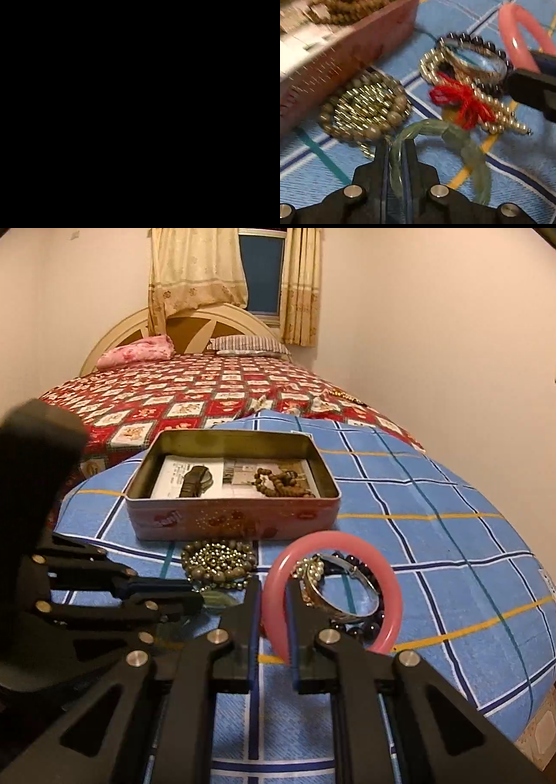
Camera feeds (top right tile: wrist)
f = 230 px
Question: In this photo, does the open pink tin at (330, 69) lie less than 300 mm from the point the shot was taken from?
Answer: Yes.

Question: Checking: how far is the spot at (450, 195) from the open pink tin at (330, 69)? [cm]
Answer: Roughly 11.0 cm.

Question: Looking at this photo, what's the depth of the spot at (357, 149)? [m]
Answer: Roughly 0.143 m.

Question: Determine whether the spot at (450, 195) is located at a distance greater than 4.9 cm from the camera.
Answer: Yes.

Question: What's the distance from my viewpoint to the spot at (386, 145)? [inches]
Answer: Roughly 4.7 in.

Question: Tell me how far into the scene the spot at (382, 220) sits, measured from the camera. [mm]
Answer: Roughly 74 mm.

